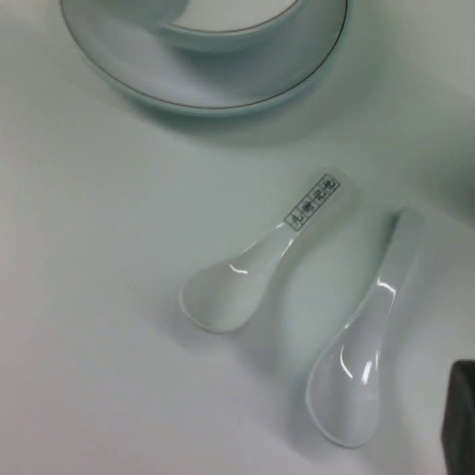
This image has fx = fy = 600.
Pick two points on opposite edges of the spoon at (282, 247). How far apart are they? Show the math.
True size ~ 12.6 cm
Endpoints: (193, 321), (355, 187)
Size in the image = sqrt((355 - 193)**2 + (321 - 187)**2) = 210 px
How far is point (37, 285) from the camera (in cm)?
31.9
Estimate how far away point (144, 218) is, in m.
0.34
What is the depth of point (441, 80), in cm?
39.5
